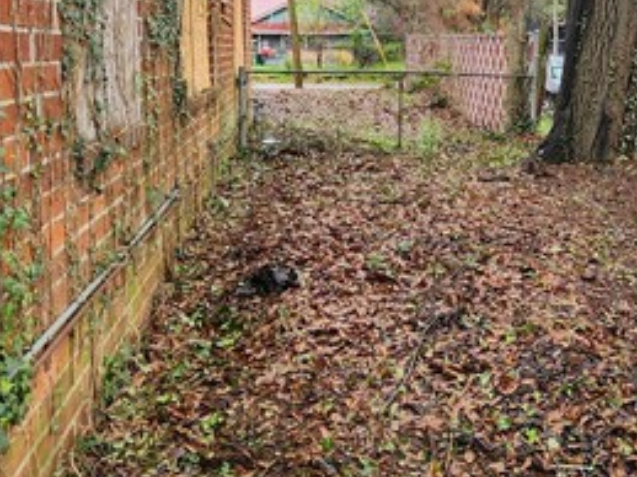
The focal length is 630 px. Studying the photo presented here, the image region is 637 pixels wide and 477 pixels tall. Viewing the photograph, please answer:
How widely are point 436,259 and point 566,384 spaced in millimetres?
1440

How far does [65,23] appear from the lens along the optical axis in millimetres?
2617

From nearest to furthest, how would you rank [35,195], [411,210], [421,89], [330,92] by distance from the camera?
[35,195], [411,210], [421,89], [330,92]

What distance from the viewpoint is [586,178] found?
5497mm

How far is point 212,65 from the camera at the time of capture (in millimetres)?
6888

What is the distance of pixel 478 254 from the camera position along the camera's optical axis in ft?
13.5

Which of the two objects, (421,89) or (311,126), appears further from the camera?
(421,89)

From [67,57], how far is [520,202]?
3.56 meters

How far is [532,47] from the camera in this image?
10.0 m

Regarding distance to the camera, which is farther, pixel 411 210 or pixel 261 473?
pixel 411 210

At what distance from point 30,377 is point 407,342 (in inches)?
67.3

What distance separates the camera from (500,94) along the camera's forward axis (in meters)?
10.3

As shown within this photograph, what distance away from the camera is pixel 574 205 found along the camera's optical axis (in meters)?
4.85

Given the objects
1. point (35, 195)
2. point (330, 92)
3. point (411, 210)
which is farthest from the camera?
point (330, 92)

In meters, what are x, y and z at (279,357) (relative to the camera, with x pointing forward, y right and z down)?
(3.44, -0.16, 0.56)

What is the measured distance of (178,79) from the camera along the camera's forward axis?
4847mm

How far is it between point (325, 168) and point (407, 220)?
8.99ft

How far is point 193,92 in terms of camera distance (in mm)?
5524

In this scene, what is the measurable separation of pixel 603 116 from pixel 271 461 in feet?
15.5

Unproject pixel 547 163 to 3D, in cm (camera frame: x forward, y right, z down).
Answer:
(610, 234, -78)

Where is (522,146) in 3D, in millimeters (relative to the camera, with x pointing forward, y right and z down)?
(8355, 2866, -1310)

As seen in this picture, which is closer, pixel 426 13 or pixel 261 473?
pixel 261 473

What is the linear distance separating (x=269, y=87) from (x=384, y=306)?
69.7 ft
